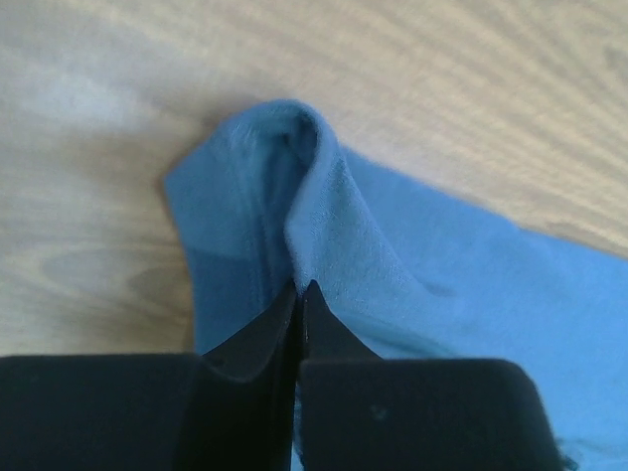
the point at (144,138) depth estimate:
5.2 inches
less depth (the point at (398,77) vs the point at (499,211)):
the point at (398,77)
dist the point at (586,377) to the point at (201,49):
11.7 inches
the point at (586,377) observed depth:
10.0 inches
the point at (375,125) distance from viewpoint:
6.4 inches
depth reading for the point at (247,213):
5.9 inches
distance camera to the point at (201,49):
5.2 inches
